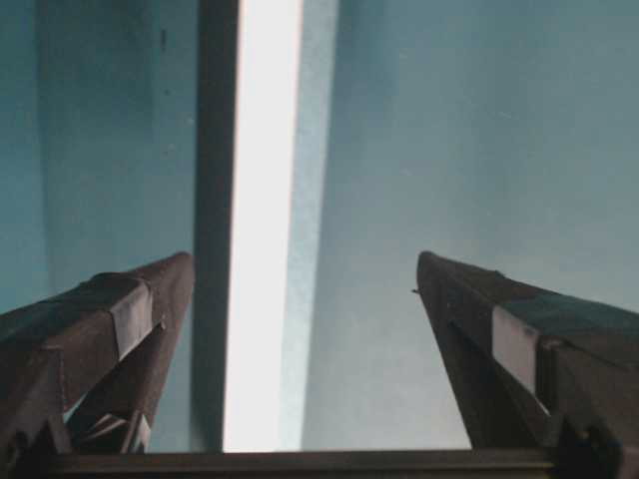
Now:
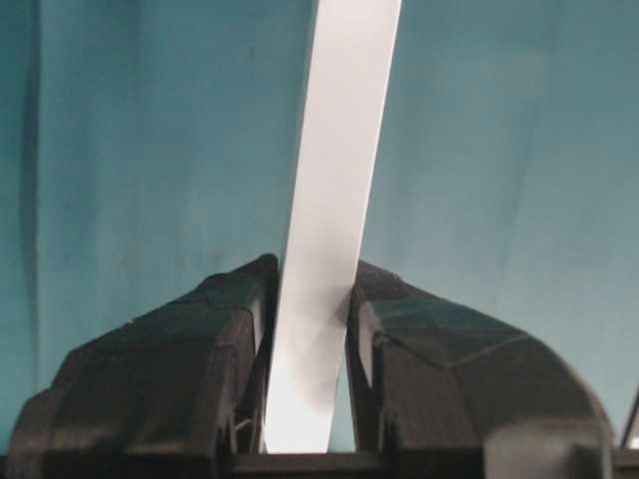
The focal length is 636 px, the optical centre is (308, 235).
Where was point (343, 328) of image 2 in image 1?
moved
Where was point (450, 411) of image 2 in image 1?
on the gripper
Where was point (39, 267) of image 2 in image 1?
out of view
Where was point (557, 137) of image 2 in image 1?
out of view
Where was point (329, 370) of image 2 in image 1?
moved
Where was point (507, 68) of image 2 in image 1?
out of view
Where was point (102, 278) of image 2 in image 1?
out of view
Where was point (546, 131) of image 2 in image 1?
out of view
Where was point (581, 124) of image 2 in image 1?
out of view
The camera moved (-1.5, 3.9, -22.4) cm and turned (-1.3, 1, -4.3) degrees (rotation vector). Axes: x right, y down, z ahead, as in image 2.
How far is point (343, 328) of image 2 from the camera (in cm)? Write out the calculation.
Same point in image 1: it moved, so can't triangulate
Depth ≈ 13.1 cm
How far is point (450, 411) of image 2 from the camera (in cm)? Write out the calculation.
Same point in image 1: it moves with the camera, so can't triangulate
Depth ≈ 6.7 cm
